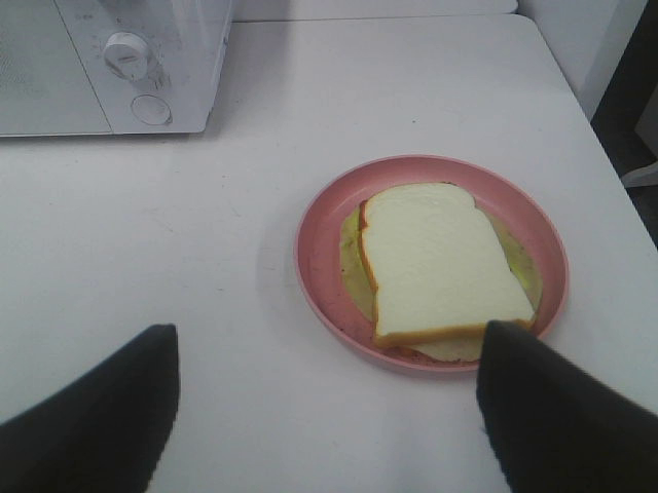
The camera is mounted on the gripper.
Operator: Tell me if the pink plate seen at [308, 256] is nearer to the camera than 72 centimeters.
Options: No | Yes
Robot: Yes
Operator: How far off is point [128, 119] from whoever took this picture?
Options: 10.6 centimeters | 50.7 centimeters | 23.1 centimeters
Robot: 50.7 centimeters
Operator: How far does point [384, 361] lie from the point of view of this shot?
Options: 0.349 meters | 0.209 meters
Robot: 0.349 meters
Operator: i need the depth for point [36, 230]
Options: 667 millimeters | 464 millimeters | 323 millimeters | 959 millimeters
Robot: 464 millimeters
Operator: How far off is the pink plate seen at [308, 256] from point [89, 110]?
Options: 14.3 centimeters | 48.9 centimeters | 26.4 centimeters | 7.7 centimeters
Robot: 26.4 centimeters
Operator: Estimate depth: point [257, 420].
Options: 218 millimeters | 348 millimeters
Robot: 348 millimeters
